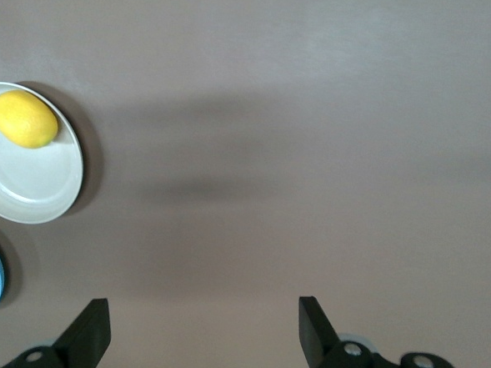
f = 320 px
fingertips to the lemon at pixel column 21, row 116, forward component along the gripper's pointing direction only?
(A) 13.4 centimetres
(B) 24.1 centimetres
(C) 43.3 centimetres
B
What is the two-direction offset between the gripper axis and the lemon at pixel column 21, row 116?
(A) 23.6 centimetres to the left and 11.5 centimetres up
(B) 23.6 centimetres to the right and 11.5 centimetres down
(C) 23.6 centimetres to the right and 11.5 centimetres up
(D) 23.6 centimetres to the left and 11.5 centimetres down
A
